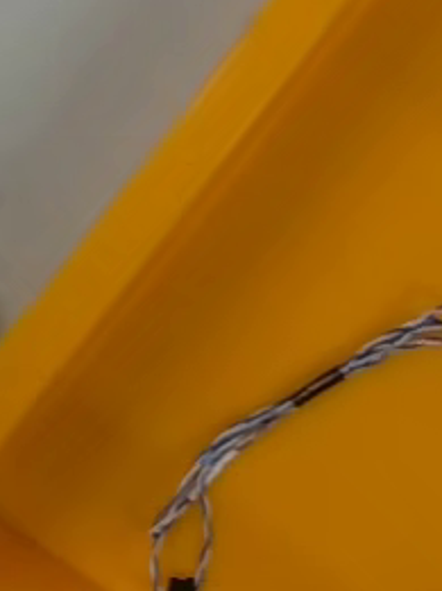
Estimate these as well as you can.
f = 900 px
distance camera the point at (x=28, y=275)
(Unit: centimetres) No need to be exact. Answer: 30 centimetres
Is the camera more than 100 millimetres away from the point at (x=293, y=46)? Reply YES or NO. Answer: YES
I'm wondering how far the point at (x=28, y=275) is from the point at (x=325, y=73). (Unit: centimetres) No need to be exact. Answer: 12 centimetres
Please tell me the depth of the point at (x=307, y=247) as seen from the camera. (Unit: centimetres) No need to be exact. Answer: 30 centimetres
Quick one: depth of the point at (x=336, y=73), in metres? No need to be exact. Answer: 0.30 metres
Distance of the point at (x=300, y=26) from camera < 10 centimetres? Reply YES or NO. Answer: NO
